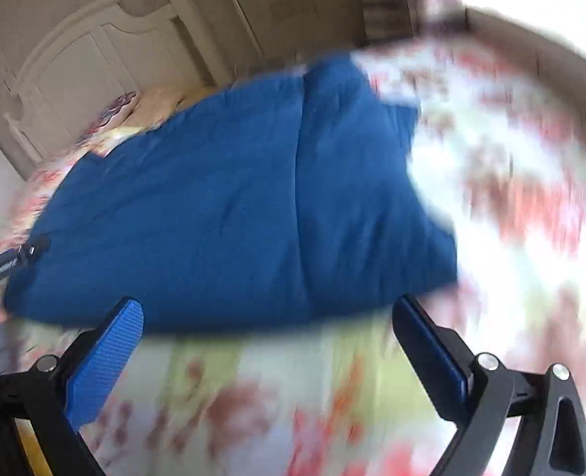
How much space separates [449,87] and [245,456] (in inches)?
15.59

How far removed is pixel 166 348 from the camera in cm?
18.3

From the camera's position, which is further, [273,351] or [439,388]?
[273,351]

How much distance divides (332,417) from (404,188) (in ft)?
0.46

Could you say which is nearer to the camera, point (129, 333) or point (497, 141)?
point (129, 333)

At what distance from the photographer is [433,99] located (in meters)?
0.29

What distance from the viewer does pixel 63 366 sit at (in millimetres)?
60

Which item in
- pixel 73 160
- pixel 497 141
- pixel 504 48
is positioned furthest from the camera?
pixel 73 160

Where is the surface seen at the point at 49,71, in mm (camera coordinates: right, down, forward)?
(-1245, -845, 1027)

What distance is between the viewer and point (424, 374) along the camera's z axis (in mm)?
84

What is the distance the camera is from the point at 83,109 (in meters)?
1.22

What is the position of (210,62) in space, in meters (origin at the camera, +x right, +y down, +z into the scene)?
(-0.330, -0.713, 1.070)

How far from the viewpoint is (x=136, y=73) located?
109.7 centimetres

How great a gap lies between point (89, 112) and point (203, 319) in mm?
1614

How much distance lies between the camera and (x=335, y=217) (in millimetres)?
184

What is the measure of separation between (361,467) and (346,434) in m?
0.02

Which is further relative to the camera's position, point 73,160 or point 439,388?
point 73,160

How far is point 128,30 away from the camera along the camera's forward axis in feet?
3.08

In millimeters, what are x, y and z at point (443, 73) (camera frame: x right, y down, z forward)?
(205, -211, 326)

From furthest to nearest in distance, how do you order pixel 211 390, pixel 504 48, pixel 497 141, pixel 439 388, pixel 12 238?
pixel 12 238 > pixel 504 48 > pixel 497 141 > pixel 211 390 > pixel 439 388

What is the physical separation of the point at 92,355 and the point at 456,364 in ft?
0.33

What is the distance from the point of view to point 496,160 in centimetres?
20.5

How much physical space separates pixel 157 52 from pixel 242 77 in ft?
1.32
